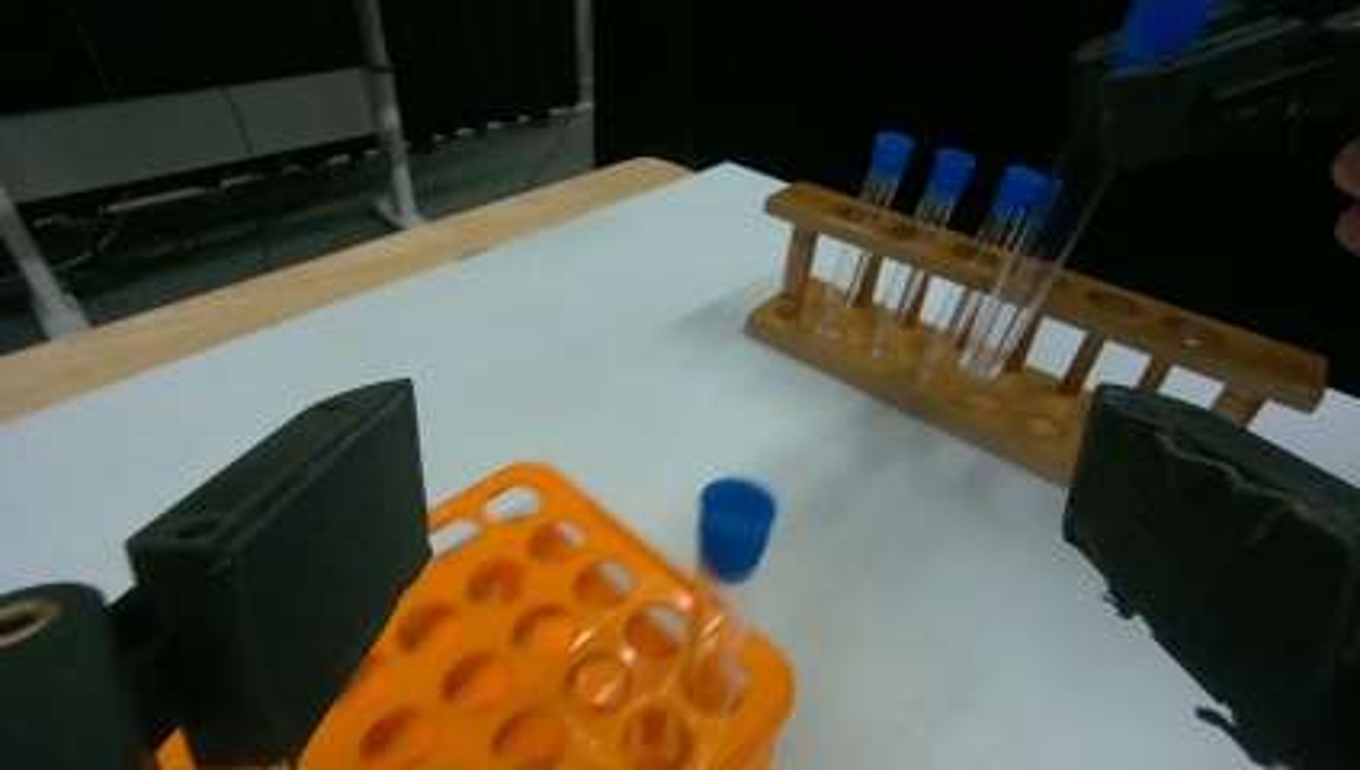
Carrying the wooden peg rack located at [1018, 415] to the orange tray located at [518, 675] means a horizontal move to the left in the frame.
Since the wooden peg rack located at [1018, 415] won't move, the blue cap located at [732, 502] must go to the right in the image to meet it.
Along the image's vertical axis, the orange tray located at [518, 675] is displaced from the wooden peg rack located at [1018, 415] in this direction: down.
The blue cap located at [732, 502] is the target; the vertical direction the orange tray located at [518, 675] needs to travel in the image is up.
the depth move for the wooden peg rack located at [1018, 415] to reach the orange tray located at [518, 675], relative to the camera, is closer
With the blue cap located at [732, 502] as reference, camera depth of the wooden peg rack located at [1018, 415]: farther.
